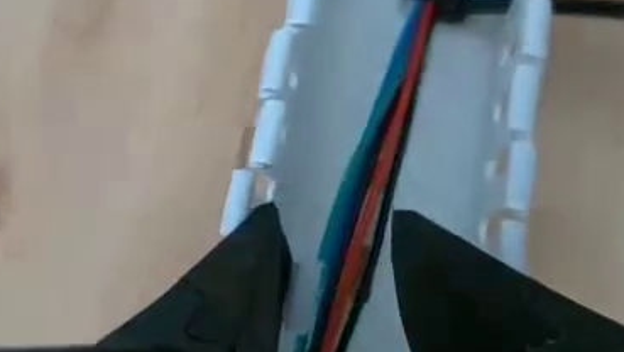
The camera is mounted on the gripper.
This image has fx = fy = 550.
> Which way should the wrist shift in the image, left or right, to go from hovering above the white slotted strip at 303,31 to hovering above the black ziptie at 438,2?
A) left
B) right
B
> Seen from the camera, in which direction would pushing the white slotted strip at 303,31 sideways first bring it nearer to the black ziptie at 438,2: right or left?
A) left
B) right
B
